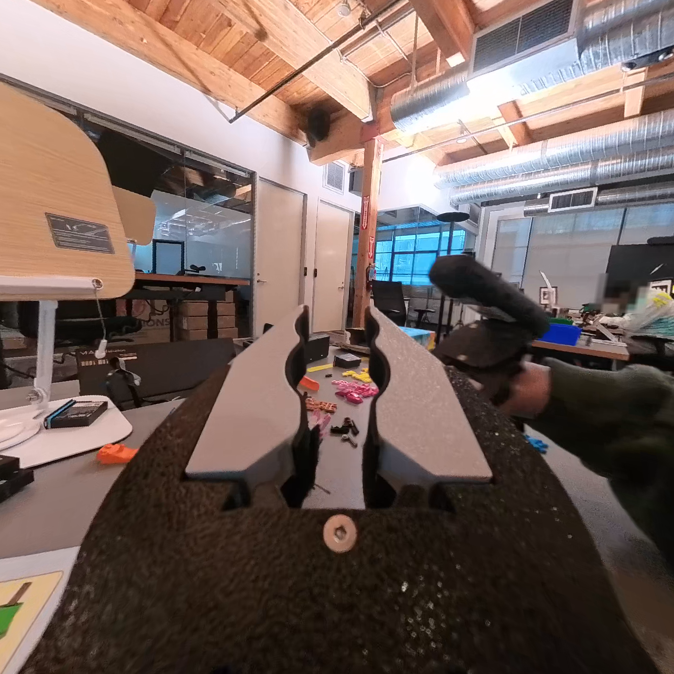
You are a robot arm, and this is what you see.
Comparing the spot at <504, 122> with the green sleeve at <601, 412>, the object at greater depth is the spot at <504, 122>.
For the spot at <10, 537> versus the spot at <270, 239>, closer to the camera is the spot at <10, 537>.
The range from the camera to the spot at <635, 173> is 3.96 m.
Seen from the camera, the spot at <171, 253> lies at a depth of 2.26 m.
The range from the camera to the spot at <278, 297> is 4.77 m.
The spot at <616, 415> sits 0.22 m from the camera.
